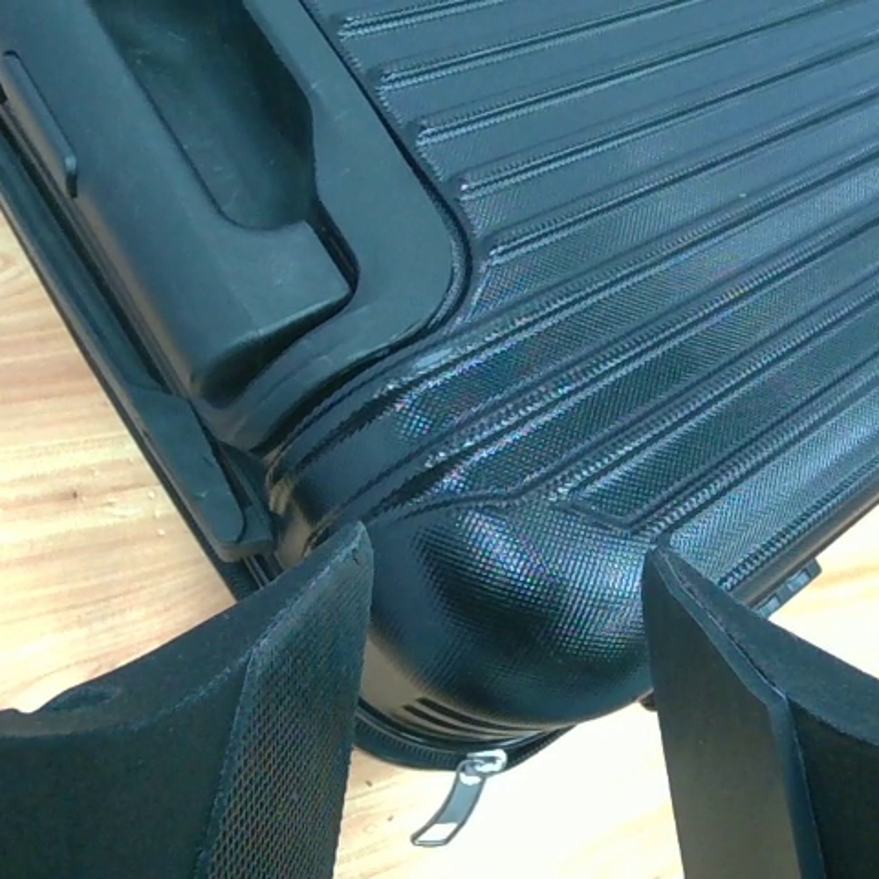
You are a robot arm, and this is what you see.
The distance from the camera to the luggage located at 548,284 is 20 centimeters.
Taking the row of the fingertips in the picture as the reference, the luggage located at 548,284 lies above it.
